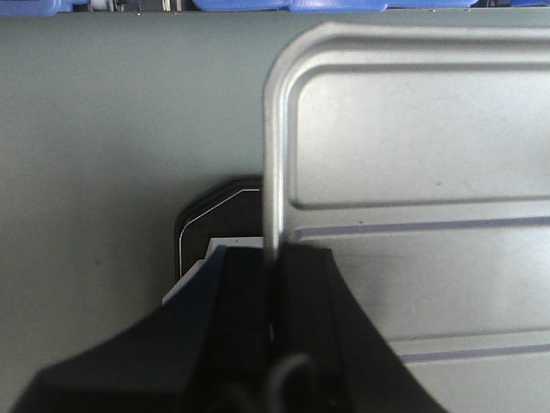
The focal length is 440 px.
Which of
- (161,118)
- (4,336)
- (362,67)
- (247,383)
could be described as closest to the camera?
(247,383)

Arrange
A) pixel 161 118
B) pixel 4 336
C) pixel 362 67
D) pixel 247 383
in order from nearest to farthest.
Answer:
pixel 247 383, pixel 362 67, pixel 161 118, pixel 4 336

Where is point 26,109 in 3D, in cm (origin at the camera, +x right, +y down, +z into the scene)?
(-54.1, -21.1, 94.3)

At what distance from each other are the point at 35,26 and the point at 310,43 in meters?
0.978

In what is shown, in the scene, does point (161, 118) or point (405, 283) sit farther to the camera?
point (161, 118)

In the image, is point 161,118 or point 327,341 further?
point 161,118

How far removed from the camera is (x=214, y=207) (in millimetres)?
910

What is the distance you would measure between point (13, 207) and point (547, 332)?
1105 millimetres

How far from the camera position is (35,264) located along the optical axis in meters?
1.041

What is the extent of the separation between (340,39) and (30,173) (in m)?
0.998

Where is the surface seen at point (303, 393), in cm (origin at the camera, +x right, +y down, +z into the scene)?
(0.5, 3.1, 7.6)

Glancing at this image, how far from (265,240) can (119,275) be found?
102.4 cm

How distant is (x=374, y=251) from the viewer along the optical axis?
12.6cm

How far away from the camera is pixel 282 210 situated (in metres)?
0.117

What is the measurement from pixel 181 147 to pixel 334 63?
0.806 m

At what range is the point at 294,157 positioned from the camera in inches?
4.55

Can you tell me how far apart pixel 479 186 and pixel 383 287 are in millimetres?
39

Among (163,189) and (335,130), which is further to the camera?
(163,189)

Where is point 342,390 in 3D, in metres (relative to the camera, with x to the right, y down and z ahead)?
(0.010, 0.028, 0.070)

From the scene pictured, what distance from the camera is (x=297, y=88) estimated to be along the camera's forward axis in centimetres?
11.0

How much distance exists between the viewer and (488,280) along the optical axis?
5.32 inches

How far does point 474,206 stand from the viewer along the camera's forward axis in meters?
0.127

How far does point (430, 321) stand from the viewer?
137 millimetres
